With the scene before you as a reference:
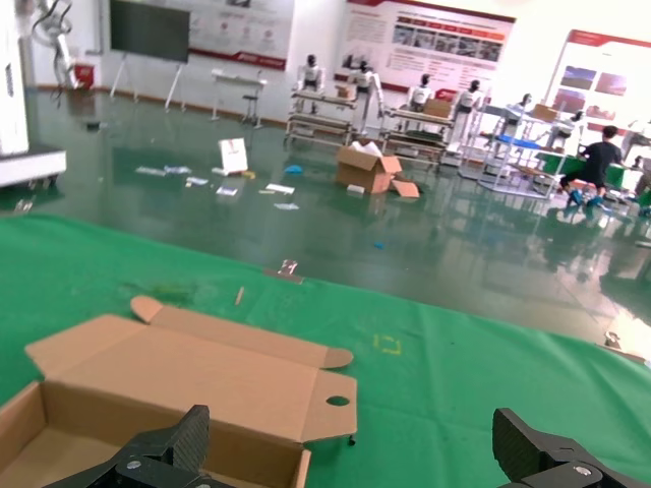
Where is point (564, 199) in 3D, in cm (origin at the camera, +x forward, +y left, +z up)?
(602.1, -359.7, 71.2)

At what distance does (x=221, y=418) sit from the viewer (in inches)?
13.58

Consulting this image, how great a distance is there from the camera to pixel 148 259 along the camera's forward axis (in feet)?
2.220

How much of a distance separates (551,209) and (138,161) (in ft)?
17.077

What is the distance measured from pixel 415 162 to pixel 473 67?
1.673 meters

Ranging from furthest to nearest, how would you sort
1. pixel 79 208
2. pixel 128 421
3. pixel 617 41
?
pixel 617 41
pixel 79 208
pixel 128 421

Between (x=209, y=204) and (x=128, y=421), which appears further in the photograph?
(x=209, y=204)

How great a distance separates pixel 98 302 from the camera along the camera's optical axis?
54.5 cm

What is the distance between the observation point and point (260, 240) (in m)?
2.731

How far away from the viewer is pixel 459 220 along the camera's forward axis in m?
4.214

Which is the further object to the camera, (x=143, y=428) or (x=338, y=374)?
(x=338, y=374)

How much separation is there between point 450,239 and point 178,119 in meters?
4.625

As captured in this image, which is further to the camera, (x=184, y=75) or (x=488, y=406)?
(x=184, y=75)

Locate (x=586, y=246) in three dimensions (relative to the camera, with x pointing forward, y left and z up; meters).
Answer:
(4.213, -2.759, -0.001)

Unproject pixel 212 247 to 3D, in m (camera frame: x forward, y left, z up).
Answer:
(2.488, 0.721, -0.007)

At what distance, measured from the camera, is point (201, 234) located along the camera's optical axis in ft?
8.616

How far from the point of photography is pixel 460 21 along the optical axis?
233.60 inches

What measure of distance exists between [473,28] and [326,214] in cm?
443.5

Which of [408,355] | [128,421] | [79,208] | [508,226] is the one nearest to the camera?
[128,421]

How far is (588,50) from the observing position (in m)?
5.808

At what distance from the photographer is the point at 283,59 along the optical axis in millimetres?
6293

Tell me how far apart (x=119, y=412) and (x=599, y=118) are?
748.5 centimetres

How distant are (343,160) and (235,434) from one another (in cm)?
399.5
